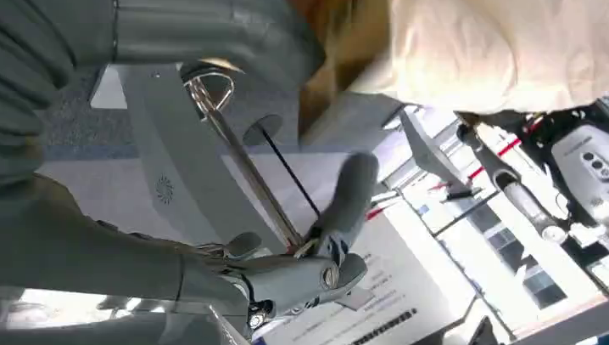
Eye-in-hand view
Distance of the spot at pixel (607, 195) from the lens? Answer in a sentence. The camera is 1.30 m from the spot at pixel (607, 195).
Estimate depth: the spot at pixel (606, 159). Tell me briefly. 1.31 m or so.
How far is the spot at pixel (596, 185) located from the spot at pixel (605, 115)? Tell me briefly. ~0.28 m
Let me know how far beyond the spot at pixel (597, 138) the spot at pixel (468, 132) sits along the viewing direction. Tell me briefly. Estimated 0.41 m.
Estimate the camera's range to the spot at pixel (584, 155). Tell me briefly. Approximately 1.35 m.
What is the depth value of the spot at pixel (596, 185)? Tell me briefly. Depth: 1.32 m.
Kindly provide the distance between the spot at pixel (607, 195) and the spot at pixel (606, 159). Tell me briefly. Around 0.13 m.
